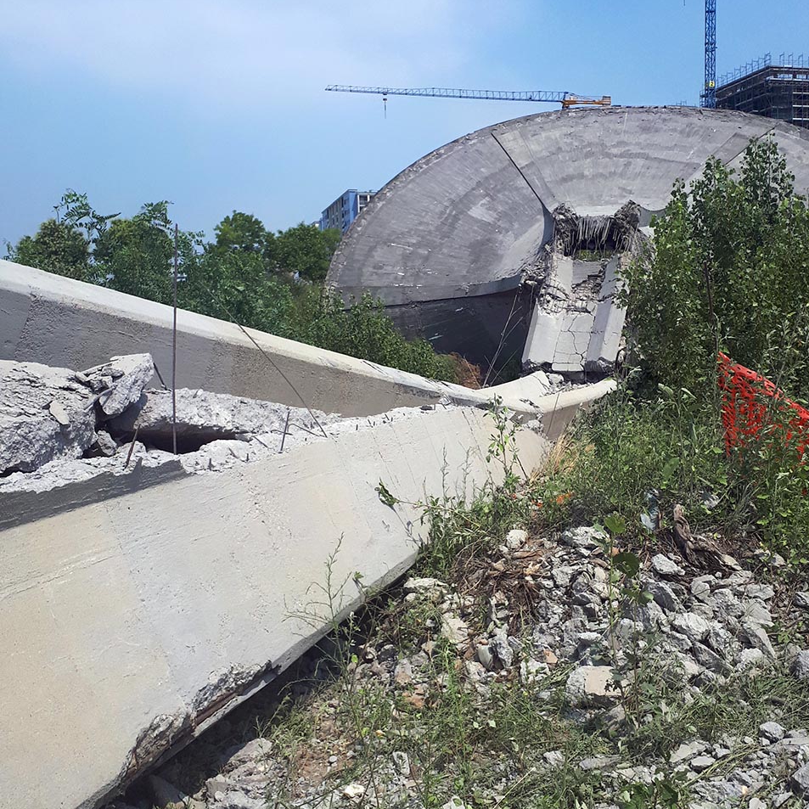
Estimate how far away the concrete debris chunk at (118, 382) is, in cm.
360.4
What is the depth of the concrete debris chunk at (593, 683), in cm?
318.4
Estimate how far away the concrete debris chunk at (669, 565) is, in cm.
390.4
